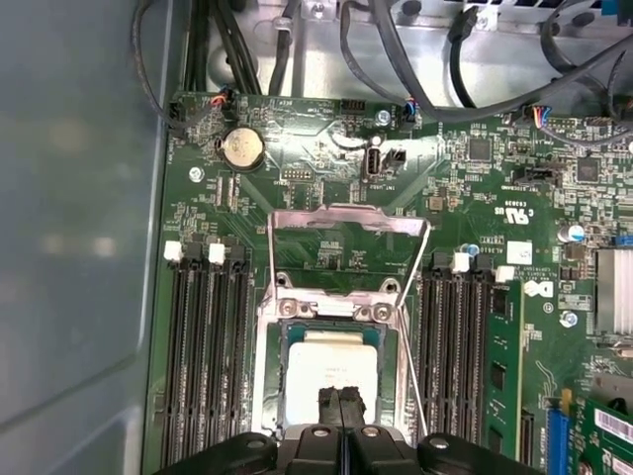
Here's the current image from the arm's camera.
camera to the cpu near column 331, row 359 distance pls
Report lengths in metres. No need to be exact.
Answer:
0.19
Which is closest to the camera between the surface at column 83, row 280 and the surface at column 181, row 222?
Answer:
surface at column 83, row 280
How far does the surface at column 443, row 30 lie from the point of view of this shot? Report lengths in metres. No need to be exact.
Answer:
0.22
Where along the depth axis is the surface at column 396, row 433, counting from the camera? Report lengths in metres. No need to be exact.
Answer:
0.11
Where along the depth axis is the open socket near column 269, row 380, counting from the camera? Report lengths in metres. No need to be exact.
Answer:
0.19
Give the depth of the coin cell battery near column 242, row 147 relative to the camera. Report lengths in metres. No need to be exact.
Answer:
0.20
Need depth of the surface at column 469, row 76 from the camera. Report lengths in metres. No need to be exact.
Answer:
0.22
